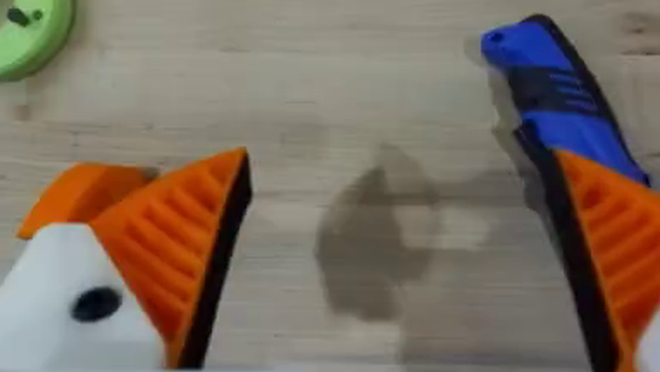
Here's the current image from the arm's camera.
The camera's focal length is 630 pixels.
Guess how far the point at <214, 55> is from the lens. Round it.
about 39cm
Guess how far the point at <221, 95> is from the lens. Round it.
about 39cm
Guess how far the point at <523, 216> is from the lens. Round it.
about 36cm
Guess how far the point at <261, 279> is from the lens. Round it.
about 38cm
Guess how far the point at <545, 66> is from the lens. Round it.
about 33cm
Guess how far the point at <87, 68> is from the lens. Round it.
about 40cm
